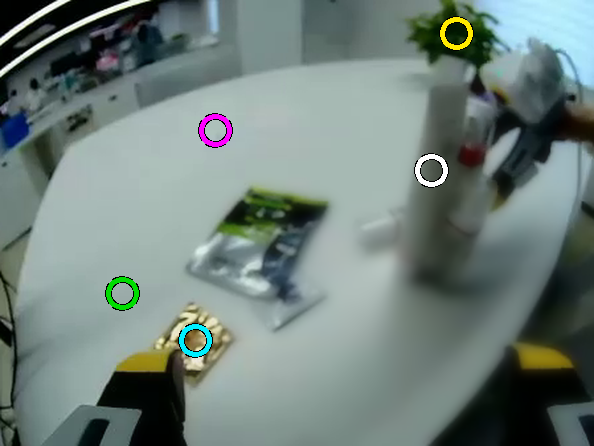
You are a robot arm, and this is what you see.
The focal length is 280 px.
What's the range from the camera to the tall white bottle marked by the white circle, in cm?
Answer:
Roughly 17.1 centimeters
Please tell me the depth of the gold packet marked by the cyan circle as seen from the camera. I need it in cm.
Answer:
Roughly 22.7 centimeters
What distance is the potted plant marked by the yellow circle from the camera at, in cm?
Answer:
Roughly 70.2 centimeters
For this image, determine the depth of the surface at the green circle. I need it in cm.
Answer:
Roughly 27.3 centimeters
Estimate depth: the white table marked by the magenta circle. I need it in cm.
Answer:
Roughly 58.7 centimeters
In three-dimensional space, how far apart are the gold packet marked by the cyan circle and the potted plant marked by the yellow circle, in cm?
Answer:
Roughly 110.9 centimeters
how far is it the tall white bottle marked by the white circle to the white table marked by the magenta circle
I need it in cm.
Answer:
Roughly 52.7 centimeters
